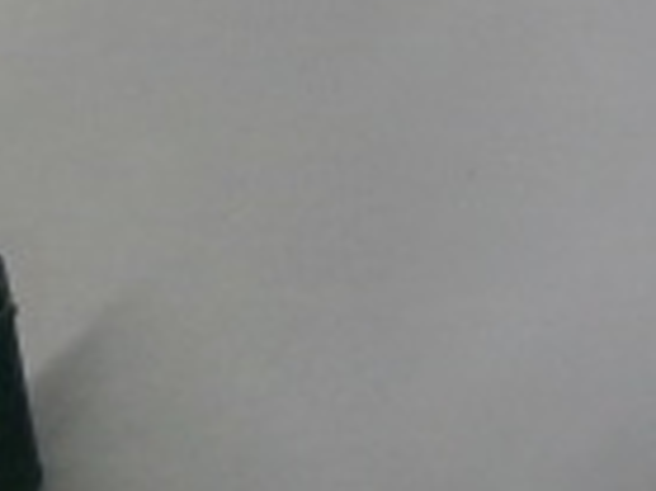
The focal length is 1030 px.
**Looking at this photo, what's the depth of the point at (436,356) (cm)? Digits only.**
11.0

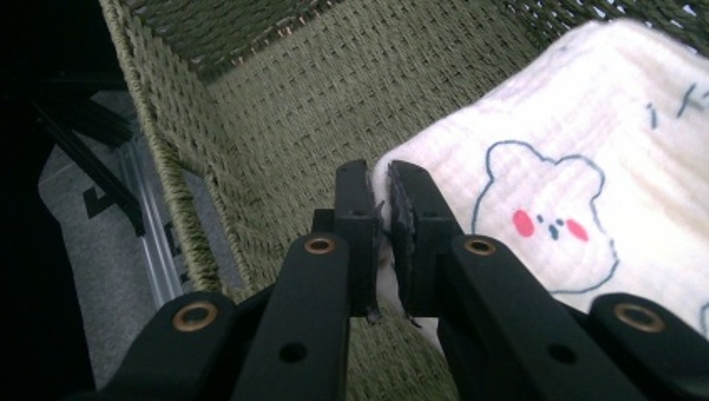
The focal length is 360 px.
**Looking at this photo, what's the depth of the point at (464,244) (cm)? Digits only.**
7.6

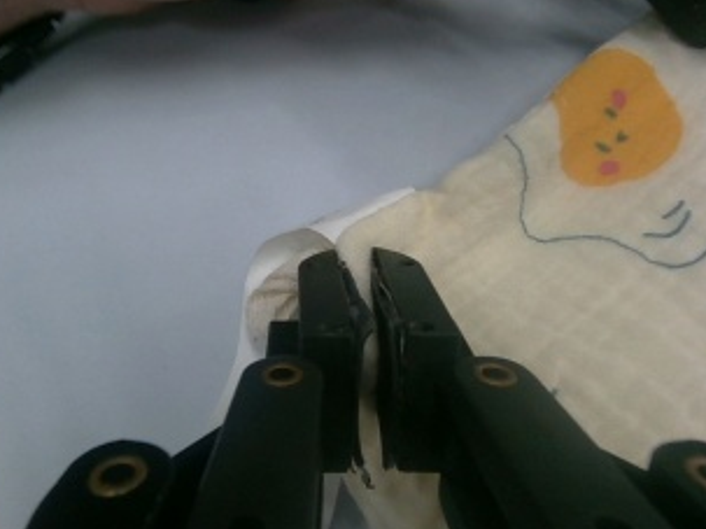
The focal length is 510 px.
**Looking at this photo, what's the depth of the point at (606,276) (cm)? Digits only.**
9.4

